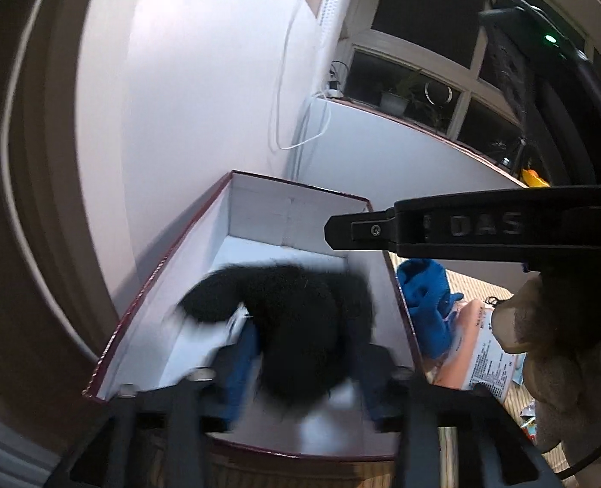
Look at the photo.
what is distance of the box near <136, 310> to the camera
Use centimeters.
Around 13.5 cm.
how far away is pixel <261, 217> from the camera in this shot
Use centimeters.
The camera is 35.6 cm from pixel <261, 217>.
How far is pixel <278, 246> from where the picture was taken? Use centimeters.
That's 37.8 cm.
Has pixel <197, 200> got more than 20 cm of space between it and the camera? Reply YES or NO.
YES
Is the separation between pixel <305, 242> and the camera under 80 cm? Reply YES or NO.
YES
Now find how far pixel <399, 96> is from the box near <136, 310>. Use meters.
Around 1.317 m.
